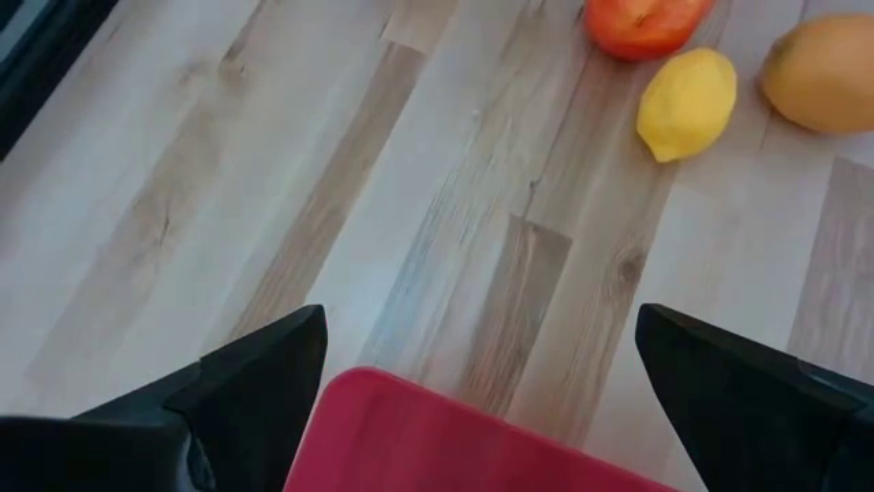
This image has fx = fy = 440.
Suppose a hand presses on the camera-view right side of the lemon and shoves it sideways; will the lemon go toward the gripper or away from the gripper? toward the gripper
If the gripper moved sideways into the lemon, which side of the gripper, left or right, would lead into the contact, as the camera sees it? right
